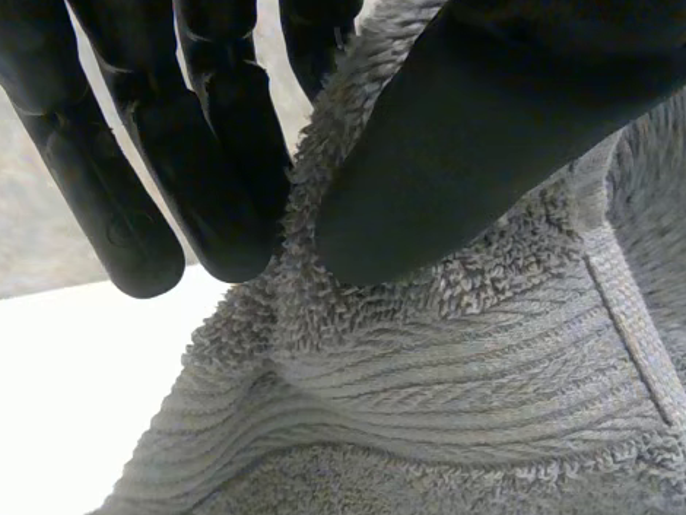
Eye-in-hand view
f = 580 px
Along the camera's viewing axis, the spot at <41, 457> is 31.3 centimeters out.
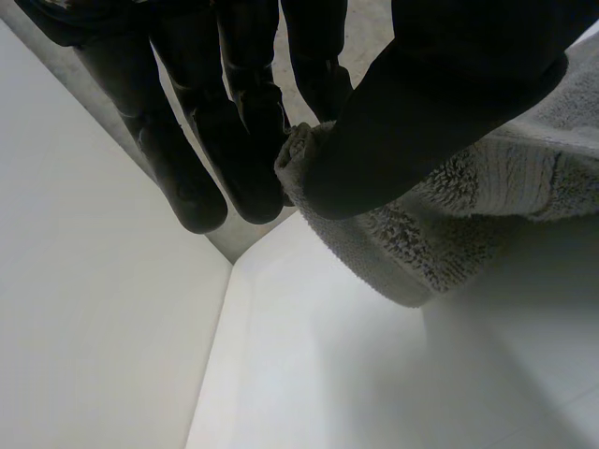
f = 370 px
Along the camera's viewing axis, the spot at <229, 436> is 29.4 centimeters out.
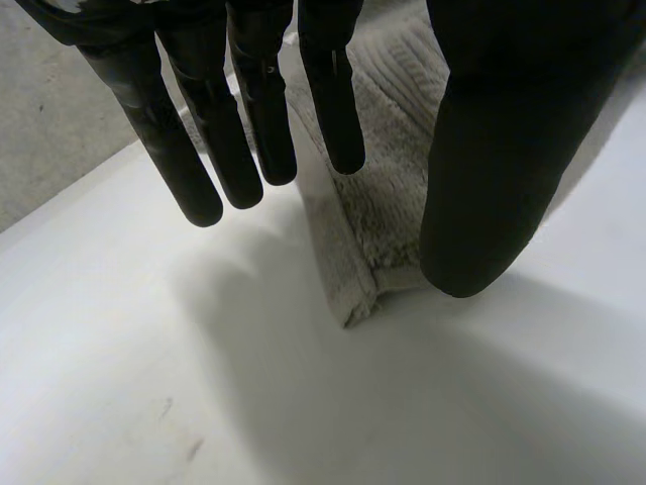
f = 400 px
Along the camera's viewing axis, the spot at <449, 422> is 8.6 centimeters out.
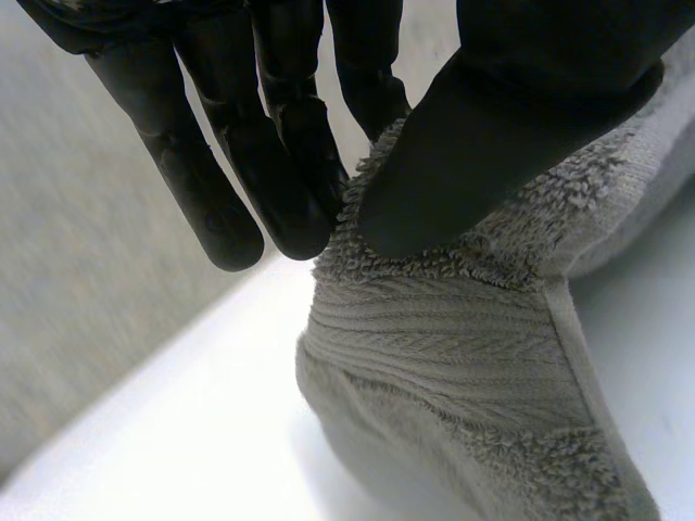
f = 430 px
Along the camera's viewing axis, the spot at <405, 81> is 78.1 centimeters out.
